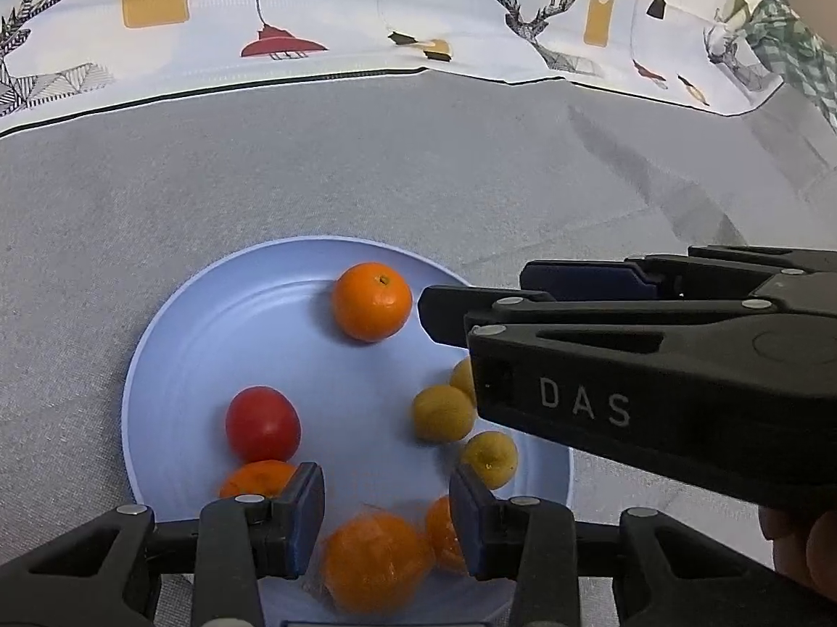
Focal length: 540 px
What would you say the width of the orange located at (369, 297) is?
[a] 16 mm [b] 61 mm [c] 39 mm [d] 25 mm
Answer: c
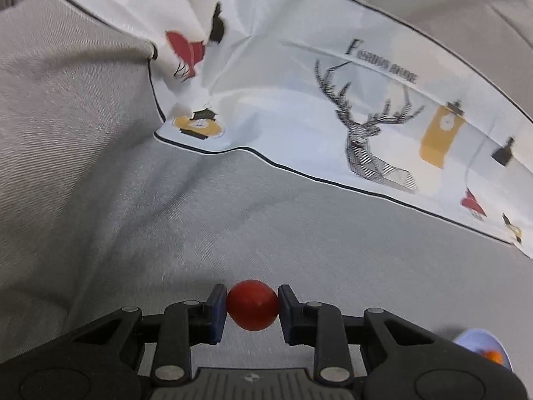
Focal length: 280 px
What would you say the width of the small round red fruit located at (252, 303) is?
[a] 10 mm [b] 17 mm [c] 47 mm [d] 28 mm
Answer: d
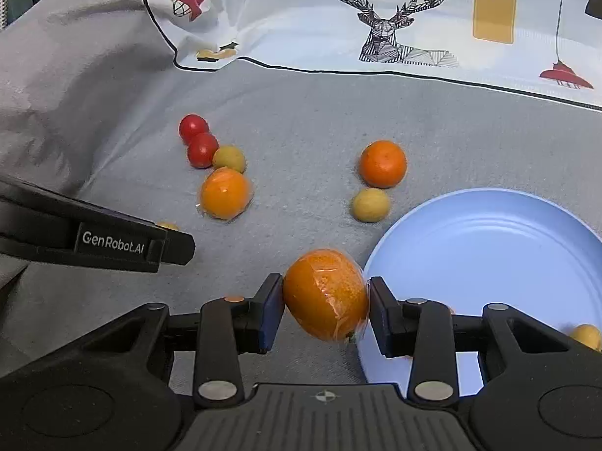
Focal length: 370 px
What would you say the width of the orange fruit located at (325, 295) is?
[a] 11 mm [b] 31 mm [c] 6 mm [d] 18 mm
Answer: b
